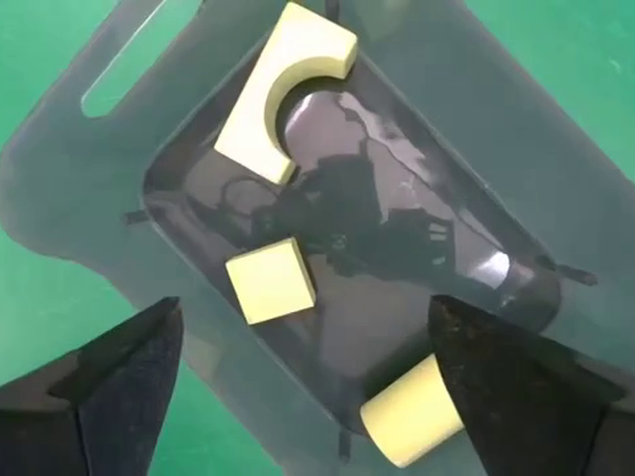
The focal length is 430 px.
The small square less wide than 54 mm? yes
what depth is the yellow block @ (x=412, y=421) at 167 mm
